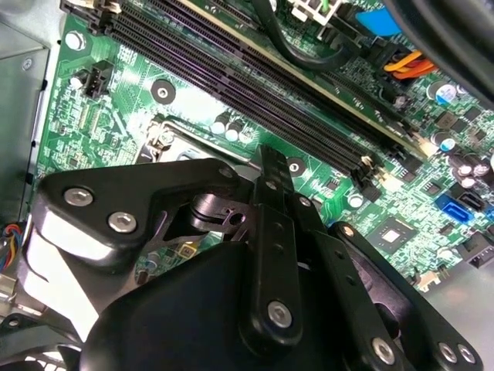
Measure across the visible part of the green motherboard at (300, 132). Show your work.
Real span ≈ 19.9 cm
Opposite edges: (57, 68), (451, 172)
Span in the image = √((451 - 57)² + (172 - 68)²) = 407 px
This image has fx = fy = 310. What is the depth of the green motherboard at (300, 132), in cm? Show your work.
Depth = focal length × real span / span in the image = 310 × 19.9 / 407 = 15.2 cm
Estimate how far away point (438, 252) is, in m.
0.177
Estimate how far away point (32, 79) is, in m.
0.148
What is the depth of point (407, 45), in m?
0.114
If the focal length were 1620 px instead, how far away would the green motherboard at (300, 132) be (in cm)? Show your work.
Depth = focal length × real span / span in the image = 1620 × 19.9 / 407 = 79.2 cm
